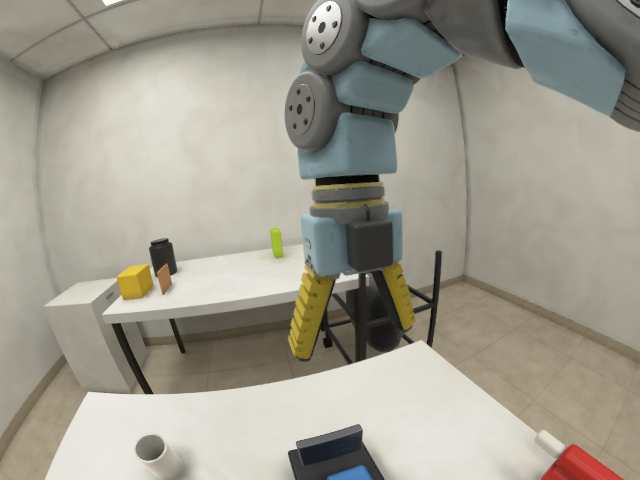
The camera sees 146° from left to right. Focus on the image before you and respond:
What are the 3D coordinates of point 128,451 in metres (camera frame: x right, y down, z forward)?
(-0.378, 0.418, 0.264)

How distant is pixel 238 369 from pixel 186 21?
2.725 meters

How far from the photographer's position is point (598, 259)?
1.069 meters

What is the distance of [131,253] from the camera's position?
1.630 meters

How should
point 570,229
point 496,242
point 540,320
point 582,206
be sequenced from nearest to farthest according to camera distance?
point 582,206
point 570,229
point 540,320
point 496,242

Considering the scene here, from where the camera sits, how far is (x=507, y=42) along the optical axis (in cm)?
6.7

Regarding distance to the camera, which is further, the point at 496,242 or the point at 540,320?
the point at 496,242

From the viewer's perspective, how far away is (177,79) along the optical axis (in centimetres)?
147.7

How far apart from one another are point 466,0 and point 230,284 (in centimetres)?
126.9

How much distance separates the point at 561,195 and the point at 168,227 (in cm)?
317.6

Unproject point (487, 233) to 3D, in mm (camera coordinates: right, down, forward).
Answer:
(1778, -69, 2268)

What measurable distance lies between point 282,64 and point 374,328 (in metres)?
2.041

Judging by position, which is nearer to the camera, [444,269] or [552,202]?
[552,202]

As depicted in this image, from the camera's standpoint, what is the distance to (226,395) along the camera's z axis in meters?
0.476

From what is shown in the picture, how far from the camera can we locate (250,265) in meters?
1.468

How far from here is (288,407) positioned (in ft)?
1.465

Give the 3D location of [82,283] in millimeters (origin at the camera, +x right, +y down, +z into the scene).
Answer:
(-1898, 348, 1356)

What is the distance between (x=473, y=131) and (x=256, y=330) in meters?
2.944

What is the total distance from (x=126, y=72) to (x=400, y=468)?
8.765 feet

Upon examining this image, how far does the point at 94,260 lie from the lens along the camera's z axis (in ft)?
4.999

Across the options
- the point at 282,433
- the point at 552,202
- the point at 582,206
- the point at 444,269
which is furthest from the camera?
the point at 444,269

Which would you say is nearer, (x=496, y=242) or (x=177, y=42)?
(x=177, y=42)

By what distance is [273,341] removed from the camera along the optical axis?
6.363 ft
